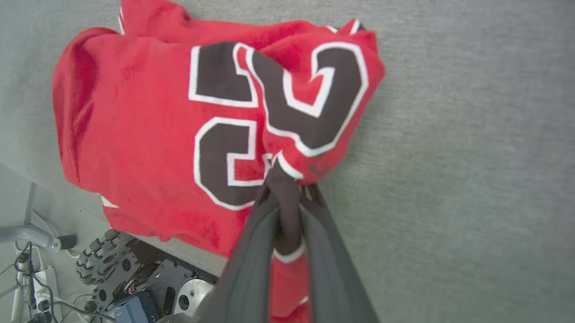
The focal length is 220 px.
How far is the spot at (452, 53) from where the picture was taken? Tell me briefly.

The depth at the spot at (452, 53) is 11.1 cm.

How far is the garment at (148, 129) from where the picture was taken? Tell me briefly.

The depth at the garment at (148, 129) is 12.9 cm.

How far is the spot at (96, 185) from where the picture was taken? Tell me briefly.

The depth at the spot at (96, 185) is 15.8 cm.

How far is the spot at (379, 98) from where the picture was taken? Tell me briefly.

The depth at the spot at (379, 98) is 12.1 cm.

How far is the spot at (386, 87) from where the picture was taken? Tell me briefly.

The depth at the spot at (386, 87) is 12.0 cm.

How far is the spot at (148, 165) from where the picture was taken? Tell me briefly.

The depth at the spot at (148, 165) is 13.1 cm.

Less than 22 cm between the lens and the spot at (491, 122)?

Yes.

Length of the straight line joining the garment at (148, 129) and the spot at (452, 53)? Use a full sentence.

The straight-line distance between the garment at (148, 129) and the spot at (452, 53) is 17.4 cm.

